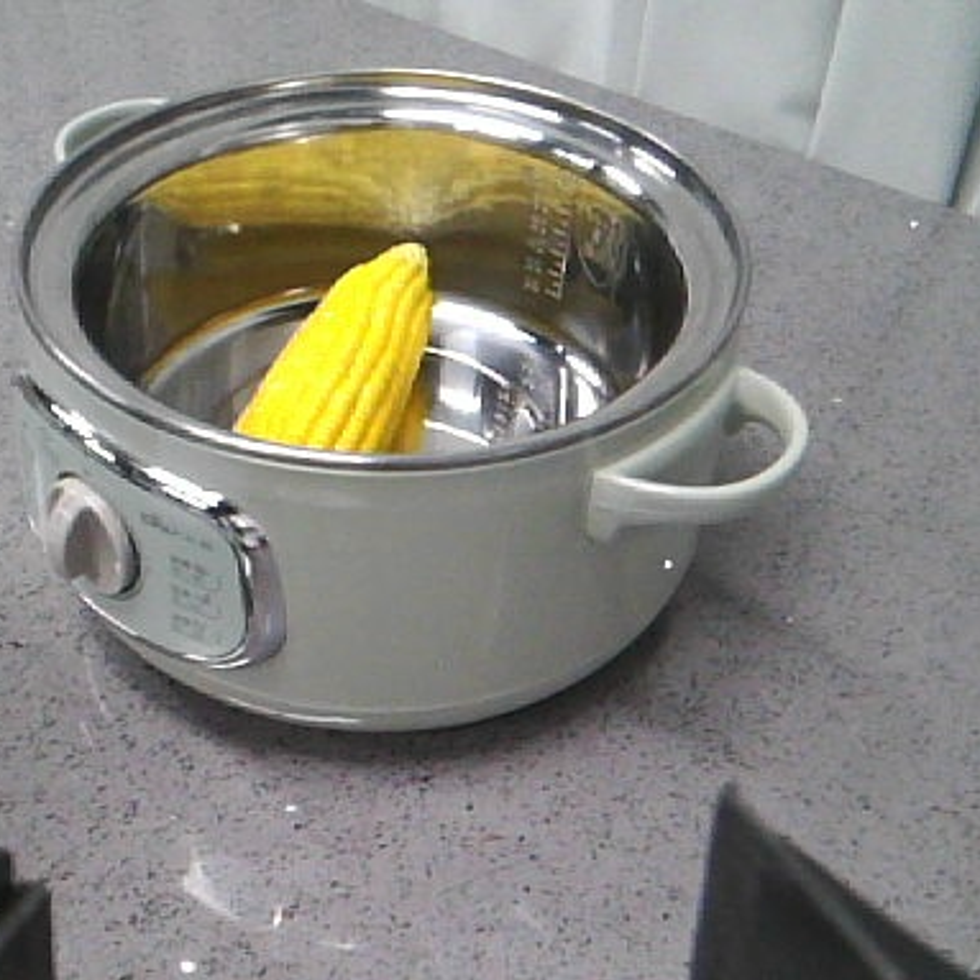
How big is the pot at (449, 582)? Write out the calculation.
True size ≈ 21.7 cm
Endpoints: (25, 440), (734, 361)
Size in pixels = √((734 − 25)² + (440 − 361)²) = 713 px
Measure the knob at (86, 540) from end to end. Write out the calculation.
True size ≈ 3.8 cm
Endpoints: (57, 482), (113, 594)
Size in pixels = √((113 − 57)² + (594 − 482)²) = 125 px
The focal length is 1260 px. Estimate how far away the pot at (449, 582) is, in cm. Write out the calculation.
Depth = focal length × true size / size in pixels = 1260 × 21.7 / 713 = 38.3 cm
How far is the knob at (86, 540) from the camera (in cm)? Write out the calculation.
Depth = focal length × true size / size in pixels = 1260 × 3.8 / 125 = 38.3 cm
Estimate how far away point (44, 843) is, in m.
0.409
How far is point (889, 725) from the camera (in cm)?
44.4
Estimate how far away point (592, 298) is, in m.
0.483
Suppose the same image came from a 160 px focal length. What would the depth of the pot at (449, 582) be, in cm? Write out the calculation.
Depth = focal length × true size / size in pixels = 160 × 21.7 / 713 = 4.9 cm
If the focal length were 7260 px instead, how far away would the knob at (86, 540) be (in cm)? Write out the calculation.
Depth = focal length × true size / size in pixels = 7260 × 3.8 / 125 = 220.7 cm
